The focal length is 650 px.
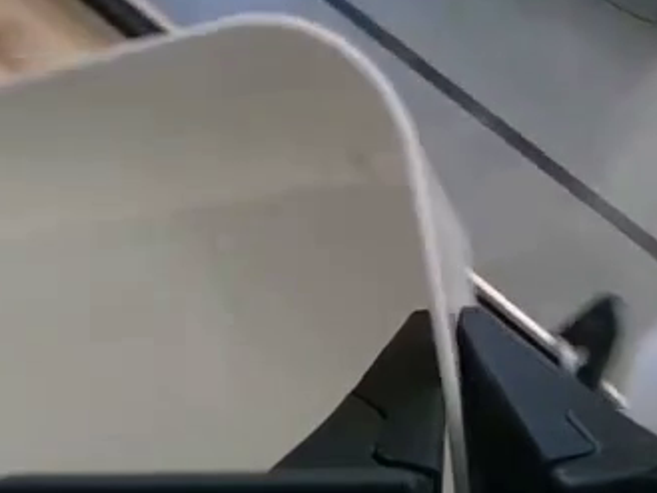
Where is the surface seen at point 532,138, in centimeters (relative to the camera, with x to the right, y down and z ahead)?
(66.9, -35.4, 206.0)

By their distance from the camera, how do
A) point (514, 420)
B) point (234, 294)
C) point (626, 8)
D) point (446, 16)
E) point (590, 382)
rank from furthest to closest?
point (626, 8) → point (446, 16) → point (590, 382) → point (234, 294) → point (514, 420)

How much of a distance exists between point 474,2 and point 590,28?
0.53m

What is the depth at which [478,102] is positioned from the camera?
2.09 metres

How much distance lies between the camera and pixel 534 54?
2.34 meters

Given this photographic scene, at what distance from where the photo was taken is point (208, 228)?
7.03 inches

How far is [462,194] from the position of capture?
6.024ft

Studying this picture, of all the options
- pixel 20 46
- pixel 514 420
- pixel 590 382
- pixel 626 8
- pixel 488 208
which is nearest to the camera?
pixel 514 420

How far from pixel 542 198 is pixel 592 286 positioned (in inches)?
12.24

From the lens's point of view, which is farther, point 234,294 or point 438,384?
point 234,294

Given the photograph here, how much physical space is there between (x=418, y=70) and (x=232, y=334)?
2.05 m

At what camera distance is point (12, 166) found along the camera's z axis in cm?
17.6

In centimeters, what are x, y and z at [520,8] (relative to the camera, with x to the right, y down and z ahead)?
(76.4, -94.6, 248.7)

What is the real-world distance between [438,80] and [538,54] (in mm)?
520

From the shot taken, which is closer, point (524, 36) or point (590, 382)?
point (590, 382)

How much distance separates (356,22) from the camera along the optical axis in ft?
7.11

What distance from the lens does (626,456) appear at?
0.06 meters

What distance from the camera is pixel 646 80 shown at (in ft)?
8.05

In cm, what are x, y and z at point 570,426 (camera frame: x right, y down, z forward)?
(2.5, 1.8, 6.5)

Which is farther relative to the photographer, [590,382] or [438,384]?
[590,382]

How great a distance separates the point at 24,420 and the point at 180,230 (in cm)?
6.9

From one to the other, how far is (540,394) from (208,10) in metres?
2.11

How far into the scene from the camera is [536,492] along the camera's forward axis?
6.2 centimetres
